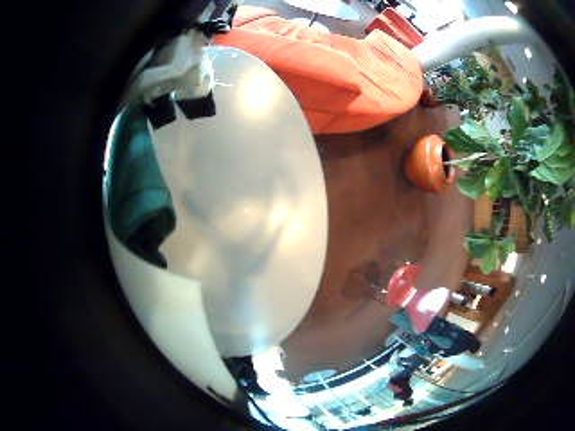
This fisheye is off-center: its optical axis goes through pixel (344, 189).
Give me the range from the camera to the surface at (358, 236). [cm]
126.9 cm.

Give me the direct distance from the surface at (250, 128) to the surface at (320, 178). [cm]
17.5 cm.

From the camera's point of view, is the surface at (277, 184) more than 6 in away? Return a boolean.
True

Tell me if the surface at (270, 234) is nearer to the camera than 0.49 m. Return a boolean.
True

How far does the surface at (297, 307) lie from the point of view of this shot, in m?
0.242 m.

